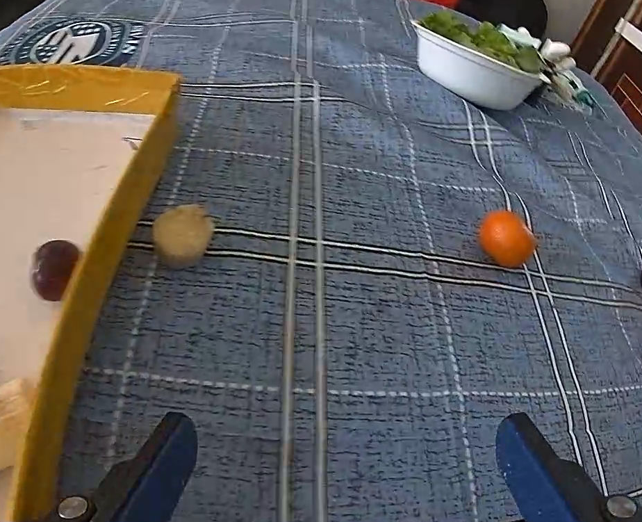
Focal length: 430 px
So how far away from us is the spot at pixel (587,334) in this picture? Use centimeters. No need to be exact.
=> 24
Which object lies further away from the lens, the spot at pixel (559,472) or the spot at pixel (435,369)?
=> spot at pixel (435,369)
distance camera the spot at pixel (403,168)
Use centimeters. No need to be exact.
=> 30
Is the camera more than 41 centimetres away from the spot at pixel (373,390)? Yes or no?
=> No.
What's the length of the vector from the spot at pixel (373,390) to the spot at pixel (403,168)? Use centimeters. No need to be exact.
=> 17
Is it more than 10 centimetres from the camera to the spot at pixel (314,312)? Yes or no?
=> Yes.
the depth at the spot at pixel (383,126)? Use centimeters. No need to be exact.
=> 31
